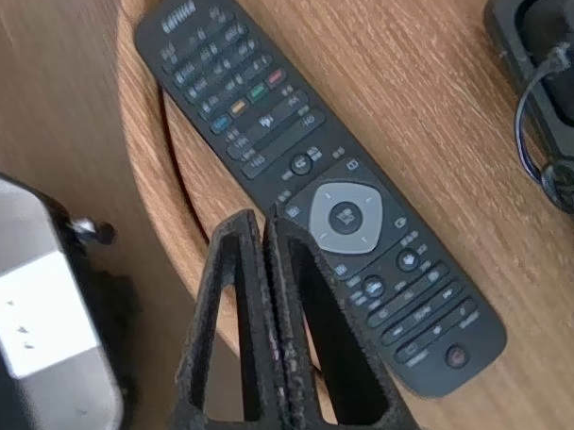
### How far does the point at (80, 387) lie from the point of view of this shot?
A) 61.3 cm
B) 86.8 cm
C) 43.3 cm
A

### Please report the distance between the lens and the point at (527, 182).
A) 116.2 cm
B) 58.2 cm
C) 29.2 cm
C

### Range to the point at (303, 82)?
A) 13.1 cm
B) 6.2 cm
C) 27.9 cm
C

